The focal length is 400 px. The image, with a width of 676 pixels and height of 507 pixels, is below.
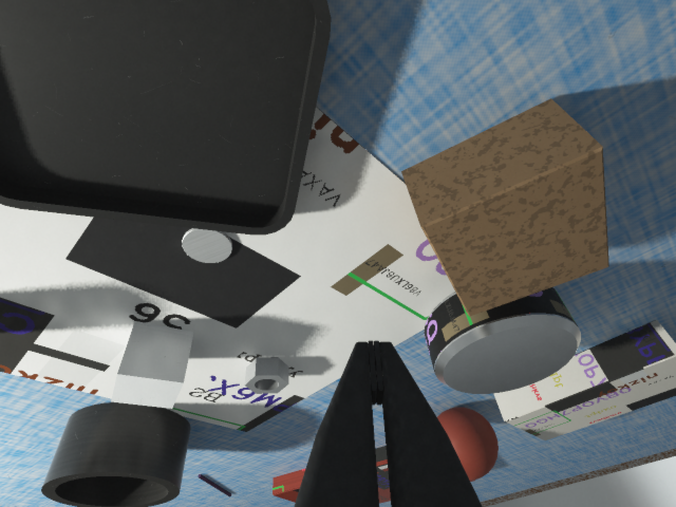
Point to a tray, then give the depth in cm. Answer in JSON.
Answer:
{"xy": [160, 109], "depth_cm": 14.2}

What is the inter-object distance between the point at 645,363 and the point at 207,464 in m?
0.396

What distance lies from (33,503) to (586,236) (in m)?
0.601

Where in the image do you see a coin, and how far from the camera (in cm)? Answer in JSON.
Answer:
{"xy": [207, 245], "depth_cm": 19.1}

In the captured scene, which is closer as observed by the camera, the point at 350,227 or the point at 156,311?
the point at 350,227

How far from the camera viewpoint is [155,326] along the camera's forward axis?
0.767 ft

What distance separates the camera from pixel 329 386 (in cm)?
30.9

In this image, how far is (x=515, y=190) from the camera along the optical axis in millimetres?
137

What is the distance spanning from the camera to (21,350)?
24.1cm

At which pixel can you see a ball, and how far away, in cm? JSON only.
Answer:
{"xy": [471, 439], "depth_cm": 31.8}

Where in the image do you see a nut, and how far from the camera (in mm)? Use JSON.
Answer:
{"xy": [266, 371], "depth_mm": 263}

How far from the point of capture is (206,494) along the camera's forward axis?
0.480 meters

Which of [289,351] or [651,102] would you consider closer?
[651,102]

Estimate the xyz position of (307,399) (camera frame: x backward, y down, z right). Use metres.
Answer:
(-0.323, 0.119, -0.024)

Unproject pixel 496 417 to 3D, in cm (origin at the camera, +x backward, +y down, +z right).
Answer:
(-38.5, 15.9, 15.4)

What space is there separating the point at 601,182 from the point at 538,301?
0.091m

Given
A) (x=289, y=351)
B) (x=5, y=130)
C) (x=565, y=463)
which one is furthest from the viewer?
(x=565, y=463)

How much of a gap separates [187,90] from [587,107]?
0.506 ft

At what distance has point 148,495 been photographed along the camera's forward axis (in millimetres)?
326

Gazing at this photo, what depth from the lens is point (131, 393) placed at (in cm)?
22.2

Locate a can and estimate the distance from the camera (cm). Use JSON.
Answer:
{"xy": [501, 342], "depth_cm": 21.5}

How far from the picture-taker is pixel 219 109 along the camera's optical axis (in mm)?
144

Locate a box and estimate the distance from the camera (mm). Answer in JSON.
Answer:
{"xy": [514, 207], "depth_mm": 143}
